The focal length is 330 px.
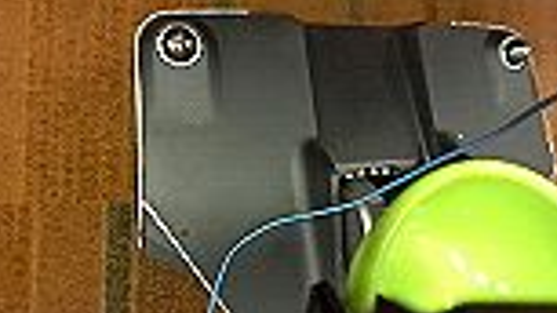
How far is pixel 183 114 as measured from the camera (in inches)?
16.05

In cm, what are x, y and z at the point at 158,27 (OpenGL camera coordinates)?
(-15.2, 16.5, -41.8)

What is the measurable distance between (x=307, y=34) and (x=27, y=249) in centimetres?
63.4

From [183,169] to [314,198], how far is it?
0.532 ft

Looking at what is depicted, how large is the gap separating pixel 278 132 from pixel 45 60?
0.515 metres

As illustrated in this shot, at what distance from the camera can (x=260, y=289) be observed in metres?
0.380

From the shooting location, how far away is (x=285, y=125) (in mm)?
430

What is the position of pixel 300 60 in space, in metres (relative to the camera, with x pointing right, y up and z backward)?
(0.030, 0.134, -0.455)

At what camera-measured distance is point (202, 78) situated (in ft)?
1.381

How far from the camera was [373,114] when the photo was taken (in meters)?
0.487

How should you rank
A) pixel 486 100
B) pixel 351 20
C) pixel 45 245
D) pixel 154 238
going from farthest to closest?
pixel 351 20 → pixel 45 245 → pixel 486 100 → pixel 154 238

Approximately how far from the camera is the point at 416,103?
0.513 meters

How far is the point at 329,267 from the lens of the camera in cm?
37.5

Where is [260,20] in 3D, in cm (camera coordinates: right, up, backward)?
(-2.5, 18.8, -45.2)

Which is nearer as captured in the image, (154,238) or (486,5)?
(154,238)

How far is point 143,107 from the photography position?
1.310 feet

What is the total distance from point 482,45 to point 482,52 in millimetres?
13

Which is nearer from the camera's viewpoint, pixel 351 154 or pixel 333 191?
pixel 333 191

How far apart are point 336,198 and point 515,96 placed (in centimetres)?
38.5

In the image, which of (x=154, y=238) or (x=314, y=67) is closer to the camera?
(x=154, y=238)

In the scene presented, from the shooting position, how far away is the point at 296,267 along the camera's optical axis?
0.389m

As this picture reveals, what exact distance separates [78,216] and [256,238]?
435mm

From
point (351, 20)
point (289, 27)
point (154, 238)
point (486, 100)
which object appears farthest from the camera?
point (351, 20)
